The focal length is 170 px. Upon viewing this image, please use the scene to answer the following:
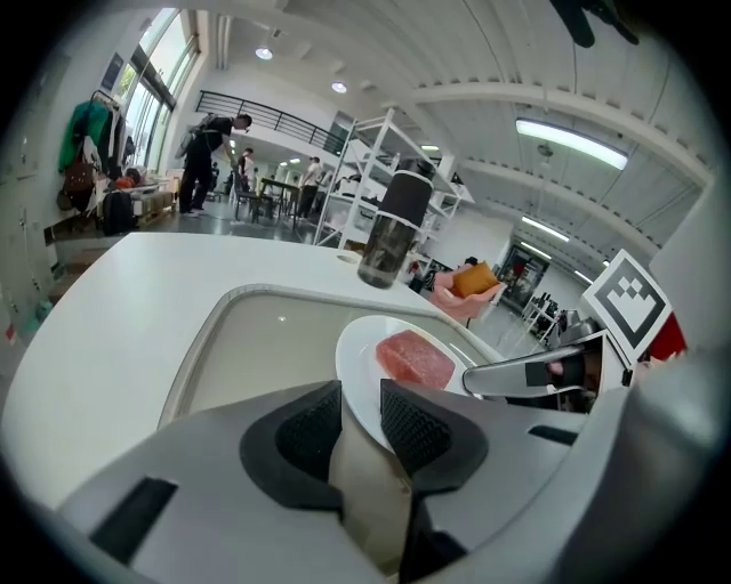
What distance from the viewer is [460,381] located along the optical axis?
15.9cm

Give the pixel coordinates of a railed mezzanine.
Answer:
(275, 115)

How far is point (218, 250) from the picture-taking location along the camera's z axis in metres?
0.256

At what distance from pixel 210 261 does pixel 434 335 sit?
0.370 m

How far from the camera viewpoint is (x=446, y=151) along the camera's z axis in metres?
2.455

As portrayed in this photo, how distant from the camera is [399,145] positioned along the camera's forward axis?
1.653 meters

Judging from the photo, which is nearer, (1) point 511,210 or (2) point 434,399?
(2) point 434,399

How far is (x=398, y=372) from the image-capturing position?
0.438 feet

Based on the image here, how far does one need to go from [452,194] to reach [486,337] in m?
2.428

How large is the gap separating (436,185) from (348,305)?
3119 millimetres

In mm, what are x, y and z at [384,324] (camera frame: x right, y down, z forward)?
(21, 31, 174)

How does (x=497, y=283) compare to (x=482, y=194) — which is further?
(x=482, y=194)

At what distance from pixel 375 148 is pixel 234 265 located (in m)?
1.745

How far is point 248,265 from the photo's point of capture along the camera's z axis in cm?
25.0

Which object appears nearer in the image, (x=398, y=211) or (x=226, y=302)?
(x=226, y=302)

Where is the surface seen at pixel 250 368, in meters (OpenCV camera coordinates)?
(-0.085, 0.056, 0.110)

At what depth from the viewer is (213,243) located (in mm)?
269

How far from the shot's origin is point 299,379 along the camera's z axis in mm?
120
